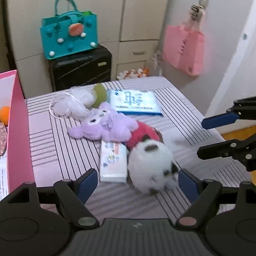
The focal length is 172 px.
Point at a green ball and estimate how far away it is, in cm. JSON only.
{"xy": [100, 95], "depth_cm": 35.8}
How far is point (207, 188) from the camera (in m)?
0.089
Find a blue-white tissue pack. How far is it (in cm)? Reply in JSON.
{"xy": [134, 102], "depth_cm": 38.6}
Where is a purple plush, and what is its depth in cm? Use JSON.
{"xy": [104, 125], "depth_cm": 29.4}
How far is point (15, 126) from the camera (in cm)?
20.5
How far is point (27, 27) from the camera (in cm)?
68.2
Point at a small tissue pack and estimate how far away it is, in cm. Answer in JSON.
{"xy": [112, 162], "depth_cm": 26.8}
